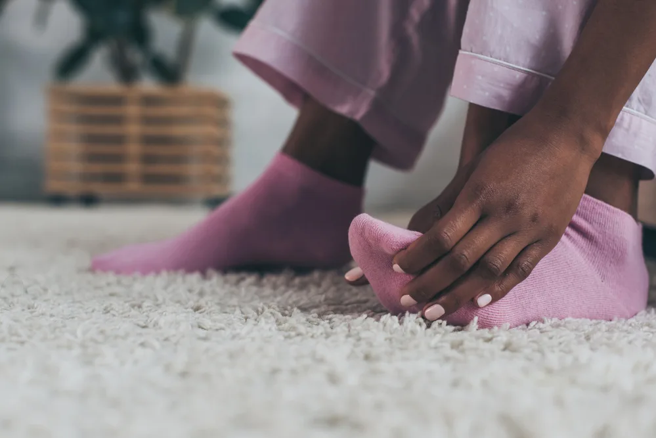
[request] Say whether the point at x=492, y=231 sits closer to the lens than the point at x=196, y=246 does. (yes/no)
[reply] Yes
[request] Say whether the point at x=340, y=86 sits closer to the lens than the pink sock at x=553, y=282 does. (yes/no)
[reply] No
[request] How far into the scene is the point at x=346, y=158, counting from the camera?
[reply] 37.1 inches
